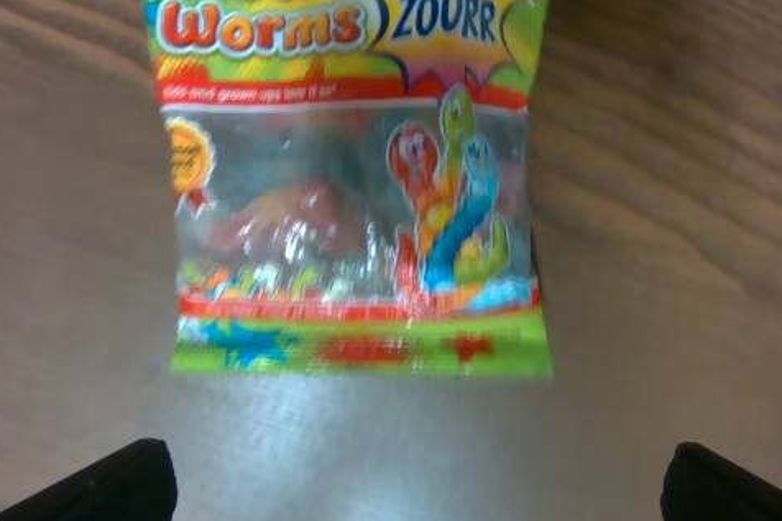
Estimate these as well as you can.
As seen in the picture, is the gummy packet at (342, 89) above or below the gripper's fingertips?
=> The gummy packet at (342, 89) appears above the gripper's fingertips in the picture.
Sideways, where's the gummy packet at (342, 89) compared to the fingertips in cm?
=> Looks like 2.2 centimetres left.
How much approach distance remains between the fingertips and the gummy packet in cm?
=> The gummy packet is 10.7 centimetres ahead.
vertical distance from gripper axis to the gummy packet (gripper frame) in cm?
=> 5.3 centimetres up in the tool frame.
